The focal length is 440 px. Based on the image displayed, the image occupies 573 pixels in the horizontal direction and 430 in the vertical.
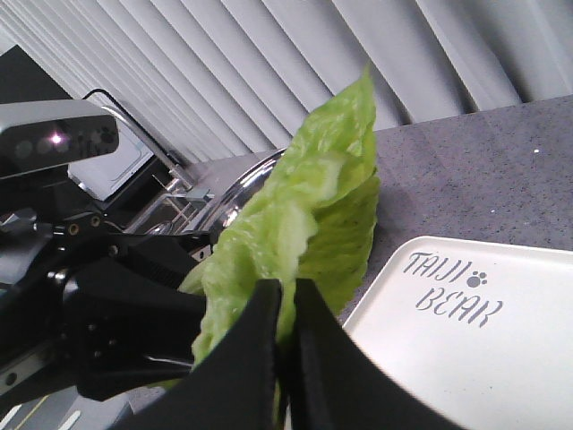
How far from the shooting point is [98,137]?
8.89 inches

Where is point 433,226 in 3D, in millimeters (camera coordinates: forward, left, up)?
(541, -178, -28)

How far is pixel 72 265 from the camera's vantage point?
0.192 m

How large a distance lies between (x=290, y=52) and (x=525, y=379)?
69.3cm

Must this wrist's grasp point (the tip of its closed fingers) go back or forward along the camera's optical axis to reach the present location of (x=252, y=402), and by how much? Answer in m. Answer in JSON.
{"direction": "back", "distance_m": 0.056}

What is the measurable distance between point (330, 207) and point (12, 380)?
138 millimetres

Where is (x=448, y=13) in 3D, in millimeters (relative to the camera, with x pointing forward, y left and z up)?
(575, -208, 243)

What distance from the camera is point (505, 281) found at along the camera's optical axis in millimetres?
406

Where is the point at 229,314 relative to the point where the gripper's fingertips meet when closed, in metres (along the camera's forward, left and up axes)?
(0.012, 0.017, -0.003)

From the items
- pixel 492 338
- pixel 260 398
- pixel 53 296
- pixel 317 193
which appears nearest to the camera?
pixel 260 398

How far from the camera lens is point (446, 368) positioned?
0.380 m

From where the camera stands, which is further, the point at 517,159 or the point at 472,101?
the point at 472,101

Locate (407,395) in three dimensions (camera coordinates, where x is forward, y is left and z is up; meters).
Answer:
(0.068, -0.018, -0.029)

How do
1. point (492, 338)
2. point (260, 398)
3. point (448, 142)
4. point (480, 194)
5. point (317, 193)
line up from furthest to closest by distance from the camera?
point (448, 142) → point (480, 194) → point (492, 338) → point (317, 193) → point (260, 398)

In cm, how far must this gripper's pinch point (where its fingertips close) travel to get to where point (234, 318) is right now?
2.2

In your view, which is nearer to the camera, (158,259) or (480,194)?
(158,259)

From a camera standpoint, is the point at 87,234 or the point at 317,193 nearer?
the point at 317,193

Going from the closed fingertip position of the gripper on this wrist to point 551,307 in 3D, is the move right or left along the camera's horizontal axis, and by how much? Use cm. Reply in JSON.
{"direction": "right", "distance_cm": 21.1}

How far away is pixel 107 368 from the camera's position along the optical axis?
0.598 ft

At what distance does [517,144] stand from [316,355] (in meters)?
0.561

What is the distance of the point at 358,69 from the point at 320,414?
2.523ft

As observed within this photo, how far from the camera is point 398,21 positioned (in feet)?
2.119

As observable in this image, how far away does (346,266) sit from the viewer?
151mm

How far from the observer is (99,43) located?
1.457 meters

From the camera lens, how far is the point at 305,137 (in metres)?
0.148

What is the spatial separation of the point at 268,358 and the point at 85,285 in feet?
0.396

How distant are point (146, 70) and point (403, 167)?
1.007m
